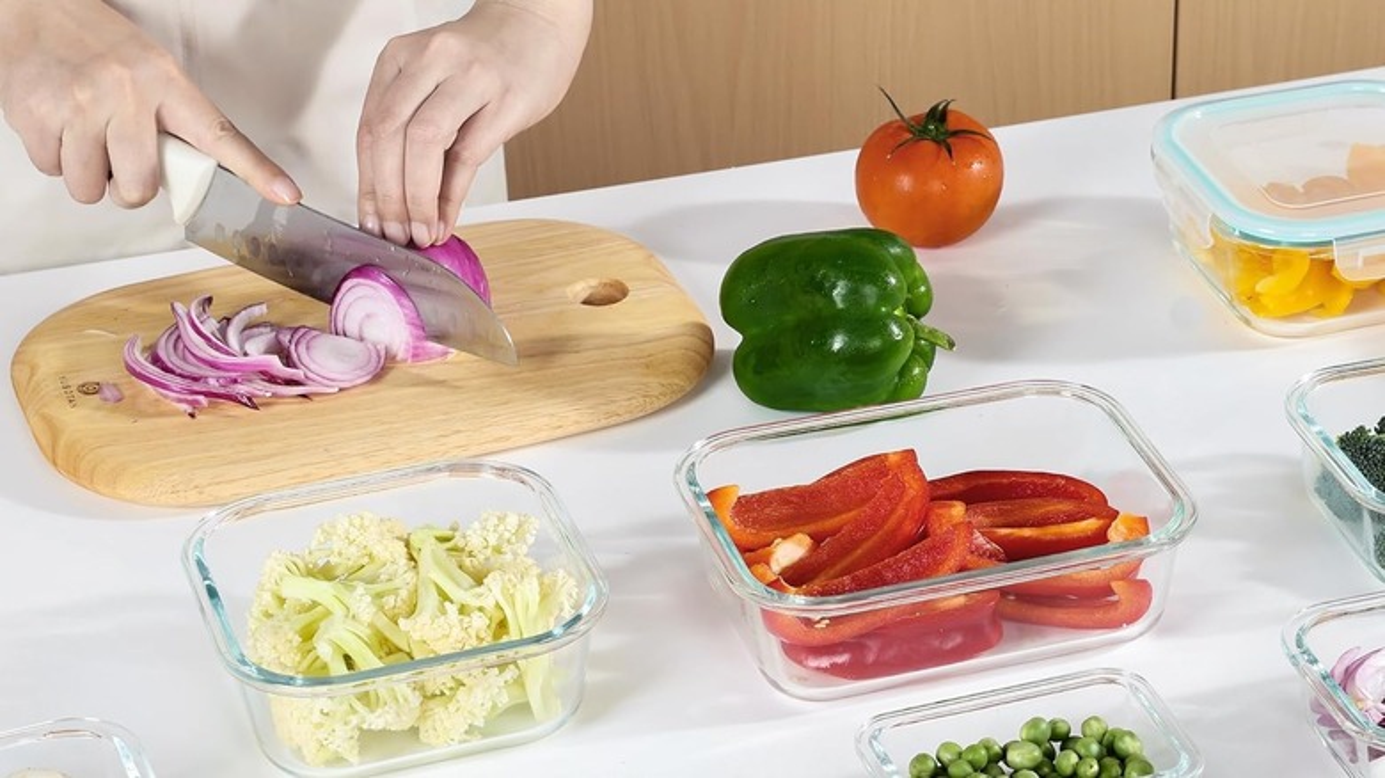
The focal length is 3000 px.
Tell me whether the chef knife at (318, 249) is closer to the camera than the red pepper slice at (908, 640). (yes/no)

No.

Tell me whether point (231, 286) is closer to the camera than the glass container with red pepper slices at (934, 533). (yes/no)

No.

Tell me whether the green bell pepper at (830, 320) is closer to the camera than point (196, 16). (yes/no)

Yes.

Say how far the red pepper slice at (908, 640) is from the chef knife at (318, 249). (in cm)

About 37.3 centimeters, straight-line.

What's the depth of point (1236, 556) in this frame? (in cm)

Looks like 122.3 centimeters.

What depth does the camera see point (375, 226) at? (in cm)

137.7 centimeters.

